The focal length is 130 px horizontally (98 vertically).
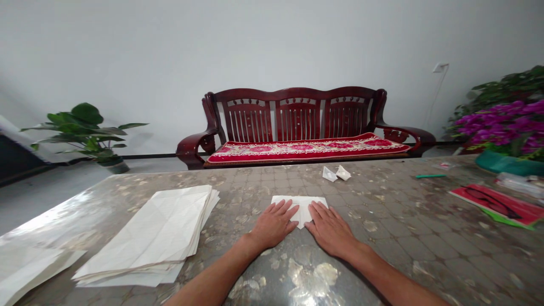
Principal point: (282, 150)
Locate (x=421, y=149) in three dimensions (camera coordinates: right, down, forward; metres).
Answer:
(1.038, -0.014, 1.000)

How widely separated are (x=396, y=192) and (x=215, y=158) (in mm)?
1049

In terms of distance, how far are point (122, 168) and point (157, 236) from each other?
200.2 centimetres

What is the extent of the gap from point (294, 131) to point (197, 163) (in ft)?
3.083

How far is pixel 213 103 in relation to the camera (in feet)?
3.965

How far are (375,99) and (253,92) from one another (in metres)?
1.183

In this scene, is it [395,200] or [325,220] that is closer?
[325,220]

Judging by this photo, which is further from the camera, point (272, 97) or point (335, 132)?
point (335, 132)

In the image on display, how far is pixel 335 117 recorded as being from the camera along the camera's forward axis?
1375 mm

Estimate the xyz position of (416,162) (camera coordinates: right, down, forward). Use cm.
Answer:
(68.6, 7.9, 68.3)

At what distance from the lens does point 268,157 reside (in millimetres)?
1002

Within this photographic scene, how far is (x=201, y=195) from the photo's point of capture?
0.451 meters

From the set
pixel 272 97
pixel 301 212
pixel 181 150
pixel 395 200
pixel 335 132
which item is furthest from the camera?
pixel 335 132

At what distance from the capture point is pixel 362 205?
1.422 ft

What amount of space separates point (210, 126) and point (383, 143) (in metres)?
1.628

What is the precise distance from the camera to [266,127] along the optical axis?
4.465 ft

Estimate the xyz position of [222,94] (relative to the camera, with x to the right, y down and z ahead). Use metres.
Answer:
(-0.543, -0.685, 1.214)

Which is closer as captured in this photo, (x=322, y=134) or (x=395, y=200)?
(x=395, y=200)

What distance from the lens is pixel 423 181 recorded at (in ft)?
1.789

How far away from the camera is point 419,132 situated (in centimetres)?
103.9

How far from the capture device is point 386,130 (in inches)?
50.77

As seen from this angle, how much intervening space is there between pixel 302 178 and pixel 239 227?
1.018 ft

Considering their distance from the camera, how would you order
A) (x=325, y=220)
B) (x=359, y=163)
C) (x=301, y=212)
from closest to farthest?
(x=325, y=220), (x=301, y=212), (x=359, y=163)
